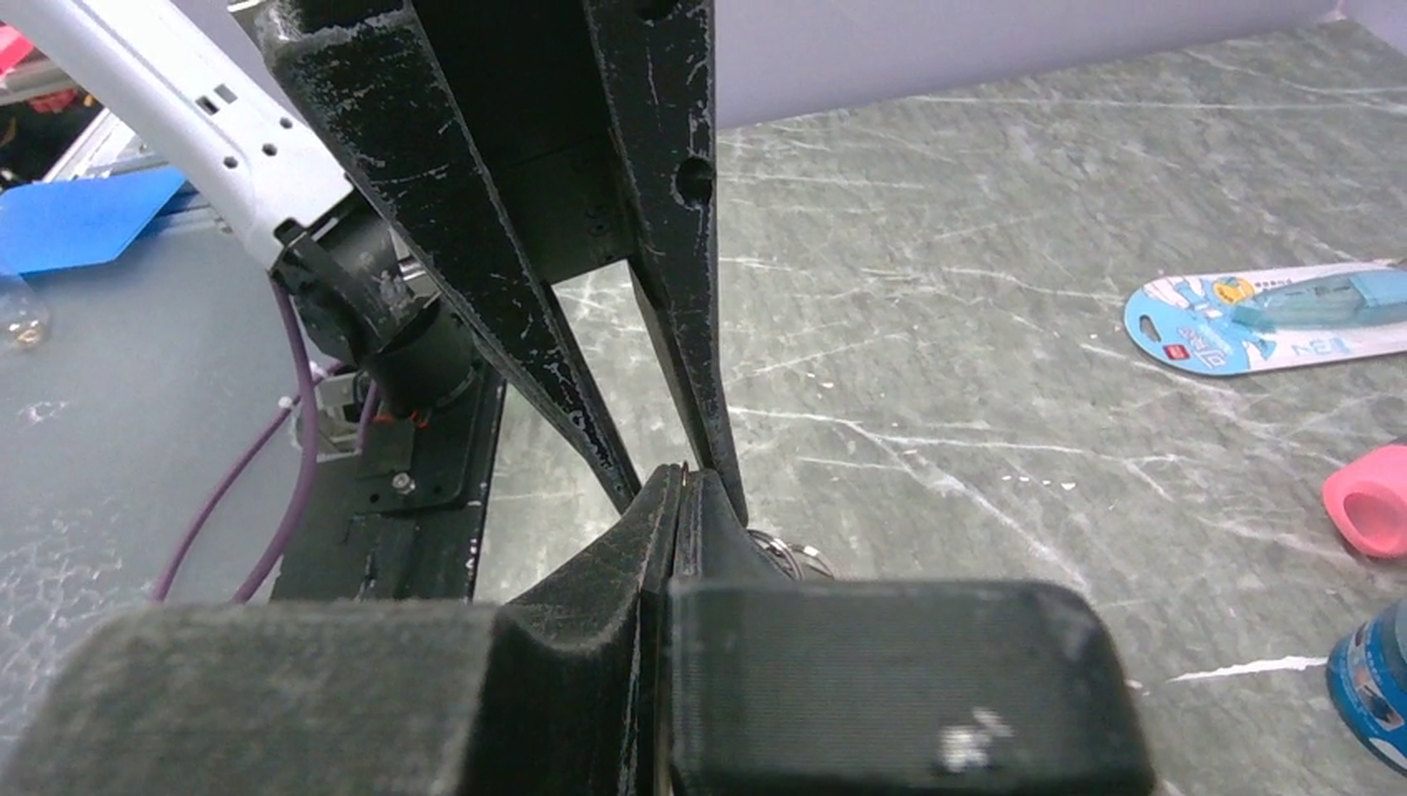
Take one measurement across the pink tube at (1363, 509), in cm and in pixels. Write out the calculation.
Real size ≈ 4.5 cm
Edges: (1363, 455), (1363, 556)
Apparent size = 556 − 455 = 101 px
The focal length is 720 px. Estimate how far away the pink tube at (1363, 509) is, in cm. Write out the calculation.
Distance = focal length × real size ÷ apparent size = 720 × 4.5 ÷ 101 = 32.1 cm
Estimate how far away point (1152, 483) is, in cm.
36.8
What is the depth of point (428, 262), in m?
0.124
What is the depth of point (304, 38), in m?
0.097
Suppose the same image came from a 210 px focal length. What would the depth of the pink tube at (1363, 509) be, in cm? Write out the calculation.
Distance = focal length × real size ÷ apparent size = 210 × 4.5 ÷ 101 = 9.4 cm
